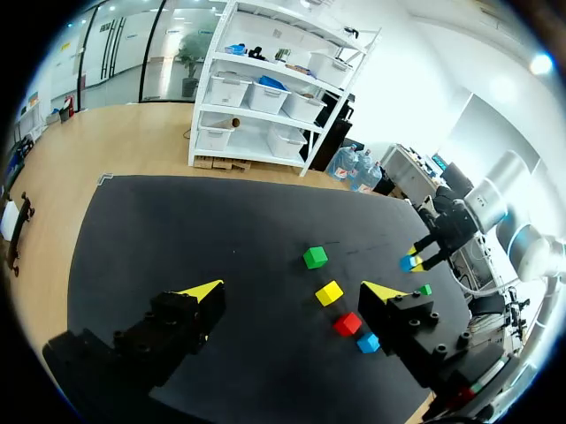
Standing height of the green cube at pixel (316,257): 2.7 cm
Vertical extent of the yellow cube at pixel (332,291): 2.9 cm
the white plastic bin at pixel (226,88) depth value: 101.1 cm
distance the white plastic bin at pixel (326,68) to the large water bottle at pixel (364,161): 119.0 cm
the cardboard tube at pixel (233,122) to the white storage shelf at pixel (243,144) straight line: 32.3 cm
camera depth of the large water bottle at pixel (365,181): 199.5 cm
